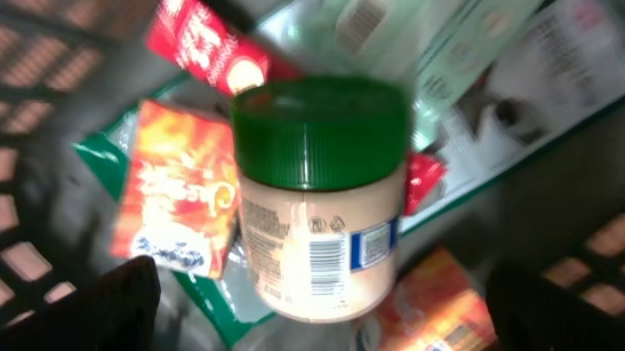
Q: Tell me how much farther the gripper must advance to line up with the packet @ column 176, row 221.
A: 6.1 centimetres
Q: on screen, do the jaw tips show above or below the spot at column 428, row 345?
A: above
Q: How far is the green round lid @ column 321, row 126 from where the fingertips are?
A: 4.8 centimetres
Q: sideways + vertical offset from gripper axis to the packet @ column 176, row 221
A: left: 6.2 centimetres, then down: 2.9 centimetres
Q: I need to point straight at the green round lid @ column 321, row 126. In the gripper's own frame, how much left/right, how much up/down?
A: right: 0.1 centimetres, then up: 2.4 centimetres
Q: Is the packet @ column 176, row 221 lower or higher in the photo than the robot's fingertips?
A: higher
